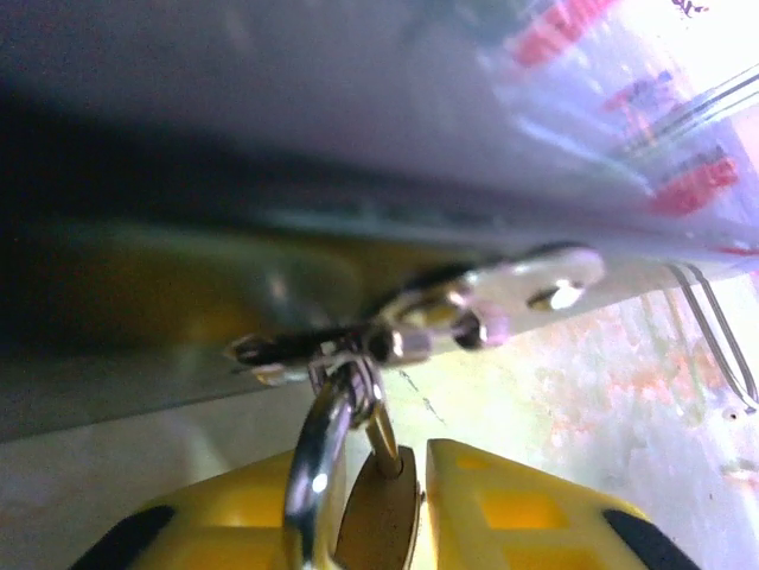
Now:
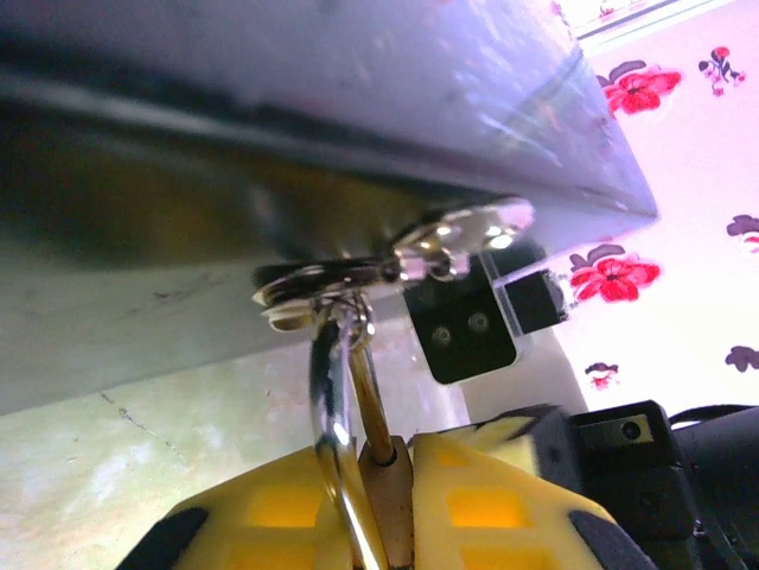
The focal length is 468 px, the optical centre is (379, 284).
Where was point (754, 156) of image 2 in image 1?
out of view
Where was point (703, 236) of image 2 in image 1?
out of view
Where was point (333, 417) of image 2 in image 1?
moved
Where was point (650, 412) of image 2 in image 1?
out of view
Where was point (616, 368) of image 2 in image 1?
out of view
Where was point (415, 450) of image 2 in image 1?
on the gripper
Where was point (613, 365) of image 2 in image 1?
out of view
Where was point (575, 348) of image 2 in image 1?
out of view
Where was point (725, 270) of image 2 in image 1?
out of view
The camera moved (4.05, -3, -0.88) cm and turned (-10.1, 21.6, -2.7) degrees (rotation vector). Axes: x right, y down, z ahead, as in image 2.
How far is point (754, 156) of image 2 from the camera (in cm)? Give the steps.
In image 1: out of view, so can't triangulate
Depth by eye ~ 59.6 cm
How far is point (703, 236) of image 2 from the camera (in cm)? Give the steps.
In image 1: out of view, so can't triangulate
Depth by eye ~ 61.0 cm
